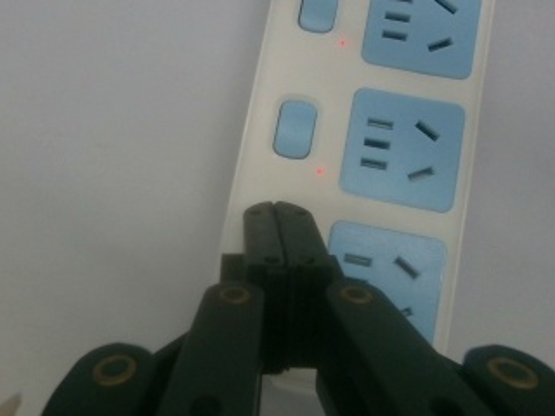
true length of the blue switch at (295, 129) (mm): 19
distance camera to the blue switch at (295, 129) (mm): 119
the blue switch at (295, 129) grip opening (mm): 11
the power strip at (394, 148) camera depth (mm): 116
